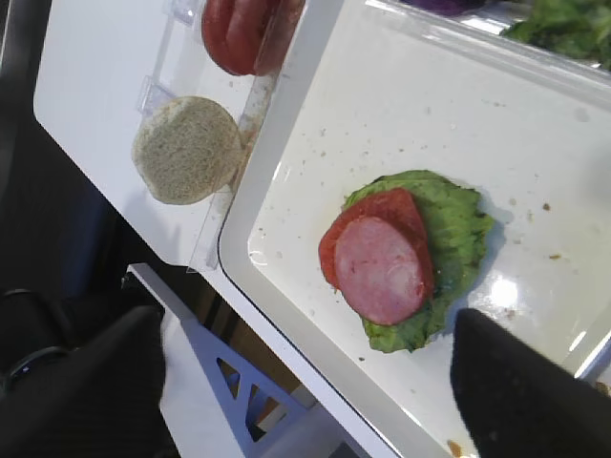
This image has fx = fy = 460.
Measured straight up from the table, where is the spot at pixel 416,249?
About 0.043 metres.
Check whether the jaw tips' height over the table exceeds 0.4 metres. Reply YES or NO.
NO.
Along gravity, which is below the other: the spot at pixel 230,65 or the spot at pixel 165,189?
The spot at pixel 230,65.
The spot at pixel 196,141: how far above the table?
About 0.048 metres.
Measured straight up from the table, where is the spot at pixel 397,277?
About 0.046 metres.
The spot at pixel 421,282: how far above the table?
About 0.045 metres.
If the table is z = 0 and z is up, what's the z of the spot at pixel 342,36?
About 0.000 metres.
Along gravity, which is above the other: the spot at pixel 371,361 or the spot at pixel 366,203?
The spot at pixel 366,203.
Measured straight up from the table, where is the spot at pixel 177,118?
About 0.068 metres.
